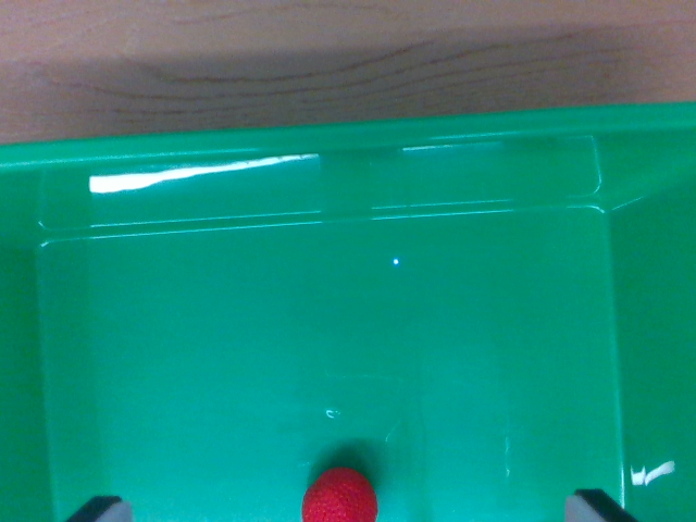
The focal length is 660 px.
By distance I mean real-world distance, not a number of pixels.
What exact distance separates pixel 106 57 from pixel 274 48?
0.059m

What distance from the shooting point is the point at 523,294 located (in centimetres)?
22.6

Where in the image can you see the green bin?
[326,141]

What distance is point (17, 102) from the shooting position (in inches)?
9.25

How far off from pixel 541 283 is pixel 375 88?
0.089m

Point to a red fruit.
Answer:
(339, 497)

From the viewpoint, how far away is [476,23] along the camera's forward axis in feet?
0.762

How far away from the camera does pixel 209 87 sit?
23.5 centimetres

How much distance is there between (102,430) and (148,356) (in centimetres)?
3.0

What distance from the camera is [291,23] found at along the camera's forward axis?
0.763 feet

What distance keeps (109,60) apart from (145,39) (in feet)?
0.048

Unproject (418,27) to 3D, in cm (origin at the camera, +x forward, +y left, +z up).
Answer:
(23.2, -2.3, 8.3)

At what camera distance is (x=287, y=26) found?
0.763 feet

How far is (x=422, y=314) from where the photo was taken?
0.227 metres

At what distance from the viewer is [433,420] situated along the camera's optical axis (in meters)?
0.229

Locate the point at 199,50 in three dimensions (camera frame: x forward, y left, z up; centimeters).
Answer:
(23.4, 5.3, 7.6)
